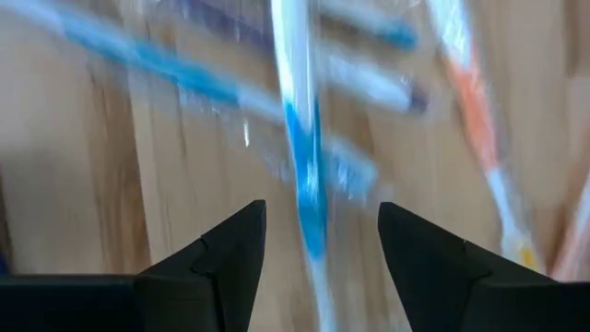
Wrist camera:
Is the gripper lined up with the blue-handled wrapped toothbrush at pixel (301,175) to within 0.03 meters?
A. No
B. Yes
B
